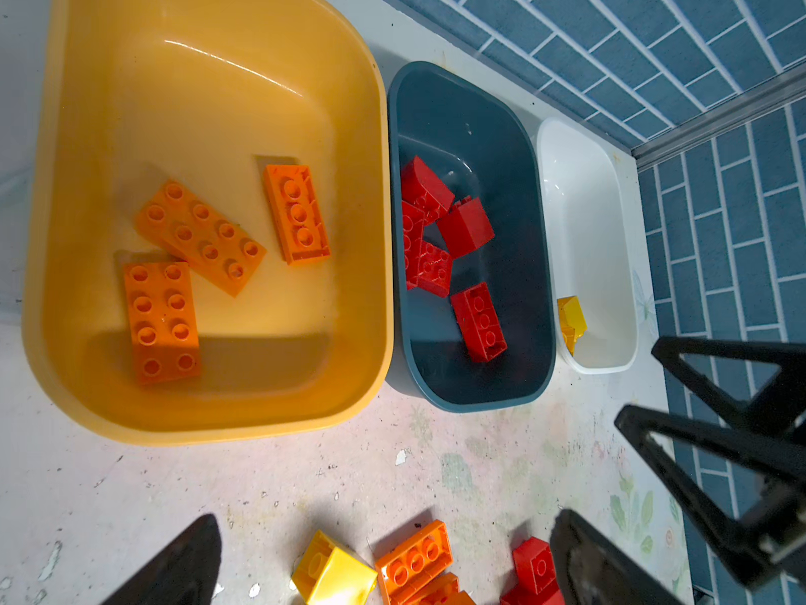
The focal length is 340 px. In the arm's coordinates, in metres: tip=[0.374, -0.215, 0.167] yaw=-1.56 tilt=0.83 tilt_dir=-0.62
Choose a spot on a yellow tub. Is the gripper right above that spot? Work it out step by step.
Yellow tub: at (194, 91)
Spot straight below the gripper: (252, 447)
Offset right in the picture ≈ -0.052 m
Offset up in the picture ≈ 0.217 m
Picture right, in the arm's axes = (cos(yaw), sin(yaw)) = (cos(-1.56), sin(-1.56)) = (0.011, -1.000)
Picture up, in the arm's axes = (-sin(yaw), cos(yaw)) = (1.000, 0.011)
Move = offset right × picture right + offset up × picture up = -0.052 × (0.011, -1.000) + 0.217 × (1.000, 0.011) = (0.216, 0.054) m
Target = tip + move = (0.374, -0.215) + (0.216, 0.054) = (0.590, -0.161) m
Distance to move = √(0.216² + 0.054²) = 0.223 m
Lined up (within 0.02 m)? 0.223 ≥ 0.02, so no
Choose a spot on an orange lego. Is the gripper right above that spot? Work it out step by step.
Orange lego: at (177, 221)
Spot straight below the gripper: (252, 447)
Offset right in the picture ≈ -0.055 m
Offset up in the picture ≈ 0.124 m
Picture right, in the arm's axes = (cos(yaw), sin(yaw)) = (cos(-1.56), sin(-1.56)) = (0.011, -1.000)
Picture up, in the arm's axes = (-sin(yaw), cos(yaw)) = (1.000, 0.011)
Move = offset right × picture right + offset up × picture up = -0.055 × (0.011, -1.000) + 0.124 × (1.000, 0.011) = (0.123, 0.056) m
Target = tip + move = (0.374, -0.215) + (0.123, 0.056) = (0.497, -0.159) m
Distance to move = √(0.123² + 0.056²) = 0.135 m
Lined up (within 0.02 m)? 0.135 ≥ 0.02, so no
